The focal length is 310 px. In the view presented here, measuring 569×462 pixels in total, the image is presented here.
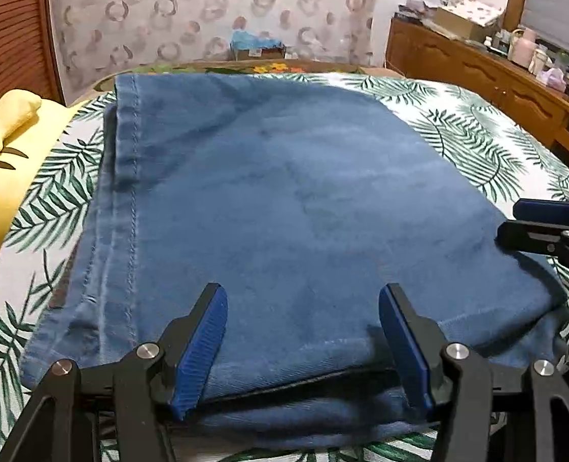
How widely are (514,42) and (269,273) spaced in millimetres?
1941

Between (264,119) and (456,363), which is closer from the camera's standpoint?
(456,363)

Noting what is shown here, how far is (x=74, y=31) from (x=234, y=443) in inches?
88.01

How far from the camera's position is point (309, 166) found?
0.637 ft

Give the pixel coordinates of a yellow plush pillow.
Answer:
(1, 178)

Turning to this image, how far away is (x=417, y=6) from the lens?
1566mm

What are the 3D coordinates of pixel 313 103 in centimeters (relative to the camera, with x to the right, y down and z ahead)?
(2.2, -10.2, 23.7)

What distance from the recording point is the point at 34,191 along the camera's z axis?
214mm

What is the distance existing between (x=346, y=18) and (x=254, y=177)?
7.033ft

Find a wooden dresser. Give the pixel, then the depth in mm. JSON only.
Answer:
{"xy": [488, 71], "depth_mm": 1204}

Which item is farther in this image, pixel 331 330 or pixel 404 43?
pixel 404 43

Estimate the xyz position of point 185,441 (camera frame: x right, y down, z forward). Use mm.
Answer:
(-44, 92, 110)

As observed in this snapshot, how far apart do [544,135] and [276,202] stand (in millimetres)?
1467

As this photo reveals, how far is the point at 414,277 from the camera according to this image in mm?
142

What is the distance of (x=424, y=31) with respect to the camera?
5.116 ft

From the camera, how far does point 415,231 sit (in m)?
0.163

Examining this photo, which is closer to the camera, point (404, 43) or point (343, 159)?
point (343, 159)

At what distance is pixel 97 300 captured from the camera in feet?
0.420

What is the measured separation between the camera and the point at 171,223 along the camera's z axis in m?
0.159
